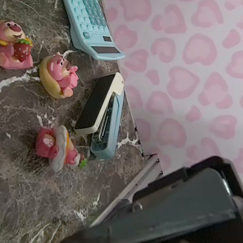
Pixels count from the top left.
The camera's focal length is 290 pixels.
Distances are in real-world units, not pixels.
Q: I'm wondering how far point x=121, y=120 is from point x=139, y=229.
A: about 50.1 centimetres
Q: I'm wondering how far point x=153, y=224 is from point x=180, y=17.
A: about 62.5 centimetres
Q: I'm wondering how far point x=22, y=59 is from point x=178, y=27.
A: about 45.2 centimetres
Q: the depth at point x=121, y=120?
A: about 61.7 centimetres
Q: What's the camera depth reading for point x=183, y=210?
A: about 13.1 centimetres
Q: what depth is point x=180, y=17 at
A: about 67.5 centimetres
Q: what depth is point x=139, y=229 at
A: about 11.8 centimetres
